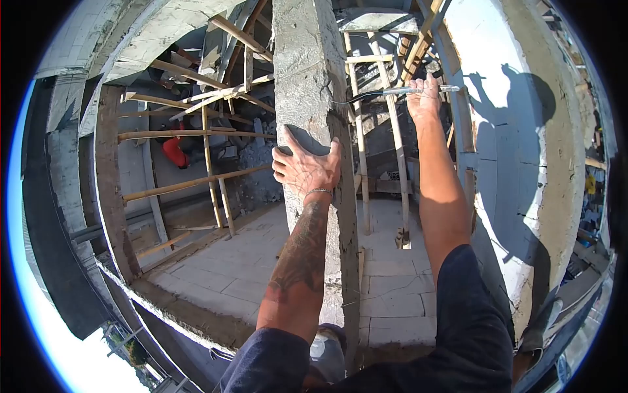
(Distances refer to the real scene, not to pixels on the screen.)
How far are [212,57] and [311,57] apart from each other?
1.581 meters

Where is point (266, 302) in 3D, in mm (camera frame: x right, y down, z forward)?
(-61, 122, 219)

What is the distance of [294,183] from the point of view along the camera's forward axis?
0.371 m

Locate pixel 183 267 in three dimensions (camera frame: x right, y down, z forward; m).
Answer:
(-1.036, 0.507, 1.252)

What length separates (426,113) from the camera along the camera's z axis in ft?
1.048

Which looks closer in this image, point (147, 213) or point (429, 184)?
point (429, 184)

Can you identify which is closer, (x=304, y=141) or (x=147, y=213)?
(x=304, y=141)

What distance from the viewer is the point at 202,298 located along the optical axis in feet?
3.136

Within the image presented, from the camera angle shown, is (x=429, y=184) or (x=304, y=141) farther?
(x=304, y=141)

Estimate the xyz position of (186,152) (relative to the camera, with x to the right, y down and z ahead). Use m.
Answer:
(-1.878, -0.721, 2.414)

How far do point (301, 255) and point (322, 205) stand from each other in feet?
0.308

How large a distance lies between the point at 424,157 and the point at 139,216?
9.383 ft

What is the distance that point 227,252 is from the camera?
1551 mm

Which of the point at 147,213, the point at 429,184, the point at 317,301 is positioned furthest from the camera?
the point at 147,213

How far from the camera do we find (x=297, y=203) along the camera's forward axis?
408 mm

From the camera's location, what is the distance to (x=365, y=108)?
8.592 feet

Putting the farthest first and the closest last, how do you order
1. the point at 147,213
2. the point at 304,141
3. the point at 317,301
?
the point at 147,213, the point at 304,141, the point at 317,301

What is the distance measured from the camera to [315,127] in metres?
0.360

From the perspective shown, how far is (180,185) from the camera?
5.449ft

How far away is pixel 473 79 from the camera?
660mm

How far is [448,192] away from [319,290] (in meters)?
0.244

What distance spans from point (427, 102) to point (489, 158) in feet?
2.554

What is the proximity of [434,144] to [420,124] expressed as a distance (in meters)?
0.061
